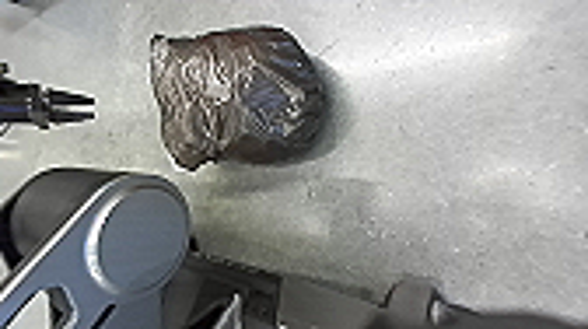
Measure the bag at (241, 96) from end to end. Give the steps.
True size ≈ 31.2 cm
Edge pixels: (157, 105), (324, 88)
Apparent size = sqrt((324 - 157)^2 + (105 - 88)^2) = 168 px
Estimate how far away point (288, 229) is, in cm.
66.5
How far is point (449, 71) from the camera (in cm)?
53.0
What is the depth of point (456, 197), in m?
0.51
